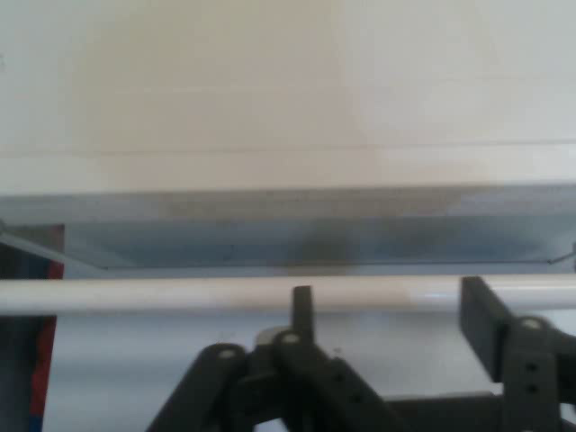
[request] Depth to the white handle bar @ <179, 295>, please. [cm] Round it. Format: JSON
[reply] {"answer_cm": 27}
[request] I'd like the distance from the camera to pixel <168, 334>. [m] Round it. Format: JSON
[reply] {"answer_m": 0.55}
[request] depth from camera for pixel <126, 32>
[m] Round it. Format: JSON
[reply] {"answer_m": 0.29}
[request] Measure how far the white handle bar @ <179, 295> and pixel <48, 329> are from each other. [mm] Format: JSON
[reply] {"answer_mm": 379}
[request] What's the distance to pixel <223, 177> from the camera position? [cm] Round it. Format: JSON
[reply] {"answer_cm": 27}
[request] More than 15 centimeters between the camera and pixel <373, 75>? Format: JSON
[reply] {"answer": true}
